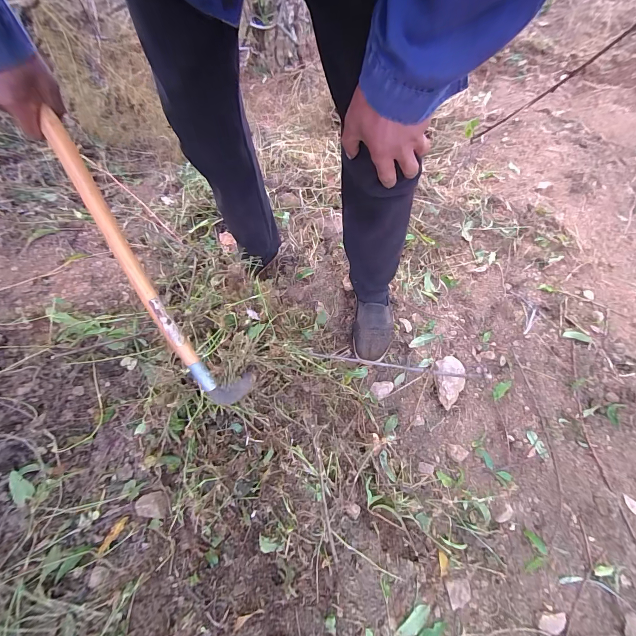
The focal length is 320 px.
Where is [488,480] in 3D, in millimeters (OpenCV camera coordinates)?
(368, 351, 685)

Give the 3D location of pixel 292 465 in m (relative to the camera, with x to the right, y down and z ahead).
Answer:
(-0.052, 0.298, 0.643)

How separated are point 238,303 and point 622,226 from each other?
1.365 meters

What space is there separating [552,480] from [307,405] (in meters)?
0.537

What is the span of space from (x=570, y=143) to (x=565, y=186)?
0.312 metres

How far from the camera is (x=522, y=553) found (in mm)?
626

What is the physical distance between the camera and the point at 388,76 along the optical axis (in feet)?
1.019

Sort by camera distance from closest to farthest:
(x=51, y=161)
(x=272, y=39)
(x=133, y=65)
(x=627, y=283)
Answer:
(x=627, y=283) < (x=51, y=161) < (x=133, y=65) < (x=272, y=39)

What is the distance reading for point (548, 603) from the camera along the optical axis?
586 millimetres

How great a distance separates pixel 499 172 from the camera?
1.201 m

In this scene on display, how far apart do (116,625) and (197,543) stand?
0.167 meters

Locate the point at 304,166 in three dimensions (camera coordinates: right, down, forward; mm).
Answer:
(-43, -491, 1032)

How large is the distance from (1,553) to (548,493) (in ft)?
3.439

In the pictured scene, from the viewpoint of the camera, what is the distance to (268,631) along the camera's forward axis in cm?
57.8

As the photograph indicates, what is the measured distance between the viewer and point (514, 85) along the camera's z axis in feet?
5.278

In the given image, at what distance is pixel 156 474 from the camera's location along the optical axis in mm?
697

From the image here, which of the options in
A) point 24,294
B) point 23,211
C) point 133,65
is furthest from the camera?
point 133,65

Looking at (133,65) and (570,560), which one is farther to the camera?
(133,65)

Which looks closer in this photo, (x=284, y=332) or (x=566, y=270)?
(x=284, y=332)

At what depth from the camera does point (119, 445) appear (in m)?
0.697

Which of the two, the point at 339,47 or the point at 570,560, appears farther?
the point at 570,560

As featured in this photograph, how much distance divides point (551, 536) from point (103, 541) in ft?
2.913

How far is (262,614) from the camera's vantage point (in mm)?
581
